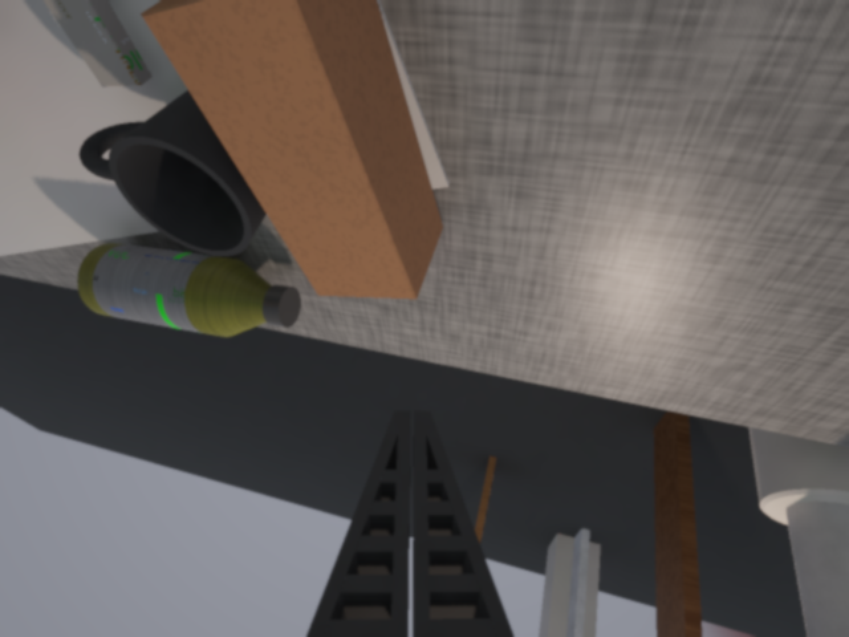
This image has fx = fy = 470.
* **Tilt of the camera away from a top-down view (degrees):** 55
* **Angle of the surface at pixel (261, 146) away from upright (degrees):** 90
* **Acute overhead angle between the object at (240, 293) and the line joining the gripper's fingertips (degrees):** 8
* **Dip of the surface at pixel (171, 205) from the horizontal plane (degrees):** 87
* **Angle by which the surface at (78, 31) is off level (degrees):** 0
